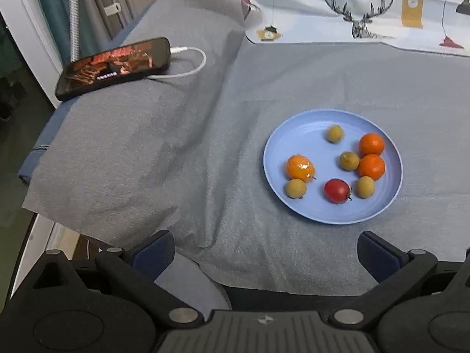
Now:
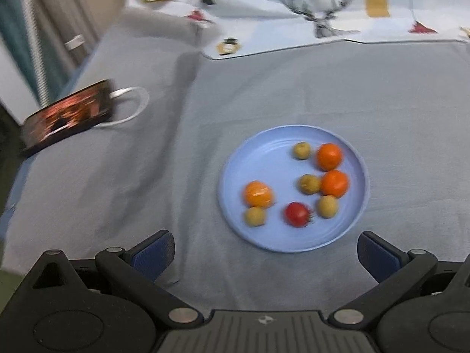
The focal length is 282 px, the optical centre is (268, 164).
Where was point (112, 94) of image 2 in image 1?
[169, 50]
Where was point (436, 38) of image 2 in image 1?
[464, 53]
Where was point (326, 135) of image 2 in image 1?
[365, 123]
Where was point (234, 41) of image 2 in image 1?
[275, 30]
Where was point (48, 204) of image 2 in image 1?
[90, 145]
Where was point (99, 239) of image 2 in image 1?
[142, 186]
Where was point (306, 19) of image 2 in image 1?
[345, 19]
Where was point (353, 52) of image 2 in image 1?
[388, 55]
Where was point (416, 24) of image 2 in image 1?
[446, 38]
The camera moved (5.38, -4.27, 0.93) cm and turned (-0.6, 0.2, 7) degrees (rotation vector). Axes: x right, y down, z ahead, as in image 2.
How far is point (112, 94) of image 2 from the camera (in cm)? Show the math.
Match in image 1: (169, 50)
Lens distortion: too large to triangulate
Depth ≈ 30.8 cm
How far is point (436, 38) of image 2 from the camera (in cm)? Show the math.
Match in image 1: (464, 53)
Lens distortion: too large to triangulate
Depth ≈ 52.8 cm
